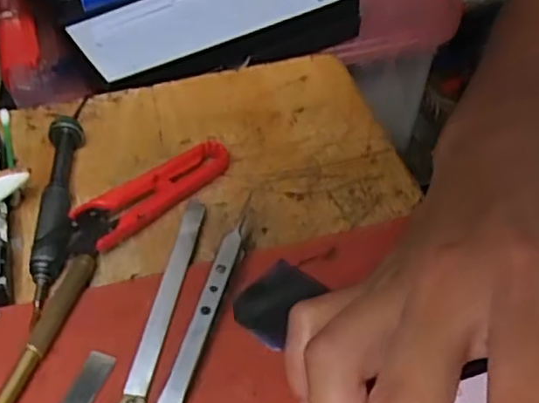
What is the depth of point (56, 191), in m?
0.310
